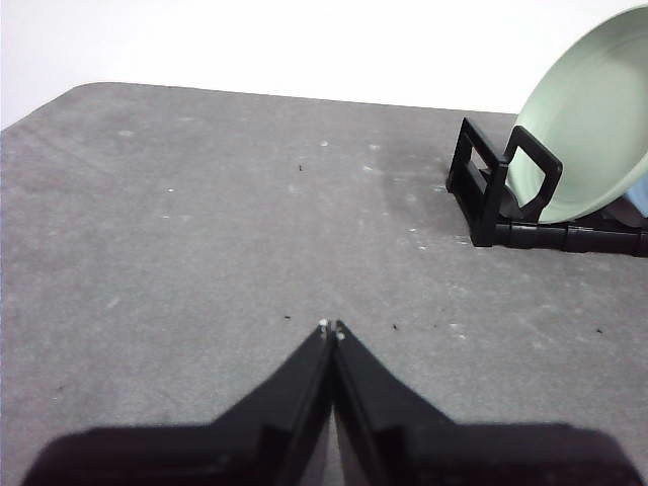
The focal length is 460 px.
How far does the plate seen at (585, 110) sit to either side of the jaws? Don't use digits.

Right twenty-four centimetres

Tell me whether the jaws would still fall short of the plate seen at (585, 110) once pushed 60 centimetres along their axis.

No

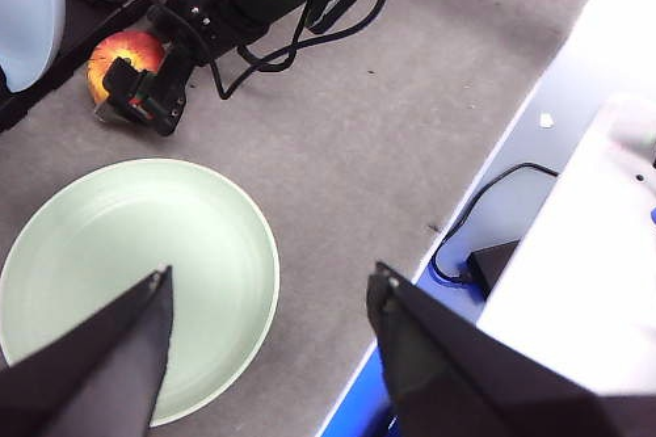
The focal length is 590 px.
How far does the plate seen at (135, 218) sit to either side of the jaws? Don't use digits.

Left eleven centimetres

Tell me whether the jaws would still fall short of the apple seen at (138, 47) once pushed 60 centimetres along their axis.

No

